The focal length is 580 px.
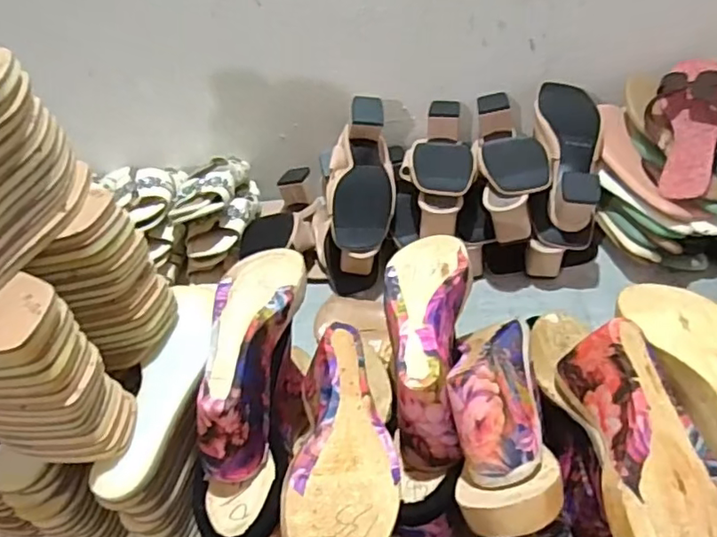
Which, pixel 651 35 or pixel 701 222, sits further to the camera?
pixel 651 35

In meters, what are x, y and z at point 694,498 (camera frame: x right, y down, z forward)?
(0.229, 0.158, 0.393)

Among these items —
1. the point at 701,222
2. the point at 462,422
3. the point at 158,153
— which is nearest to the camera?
the point at 462,422

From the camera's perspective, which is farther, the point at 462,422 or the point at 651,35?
the point at 651,35

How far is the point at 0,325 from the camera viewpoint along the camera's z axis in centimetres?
39.9

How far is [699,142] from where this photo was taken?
0.803m

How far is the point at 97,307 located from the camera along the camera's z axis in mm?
511

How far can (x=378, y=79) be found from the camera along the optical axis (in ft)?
3.036

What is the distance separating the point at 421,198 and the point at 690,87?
1.366 feet

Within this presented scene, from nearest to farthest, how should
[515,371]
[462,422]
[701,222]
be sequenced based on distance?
[462,422] < [515,371] < [701,222]

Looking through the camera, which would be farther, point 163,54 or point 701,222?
point 163,54

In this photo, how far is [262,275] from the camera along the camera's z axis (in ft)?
1.898

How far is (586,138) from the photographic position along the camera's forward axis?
2.714 feet

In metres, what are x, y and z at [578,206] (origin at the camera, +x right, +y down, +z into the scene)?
(0.291, -0.081, 0.775)

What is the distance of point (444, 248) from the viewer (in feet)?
1.920

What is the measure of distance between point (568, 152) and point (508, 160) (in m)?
0.090

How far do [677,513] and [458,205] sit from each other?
478mm

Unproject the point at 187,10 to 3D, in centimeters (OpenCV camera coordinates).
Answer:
(-25.2, -38.0, 87.2)

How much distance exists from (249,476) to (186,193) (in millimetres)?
493

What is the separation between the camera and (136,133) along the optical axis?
1031 millimetres

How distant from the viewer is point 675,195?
2.579 feet

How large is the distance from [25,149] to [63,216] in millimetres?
66

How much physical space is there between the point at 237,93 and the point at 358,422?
2.240 ft
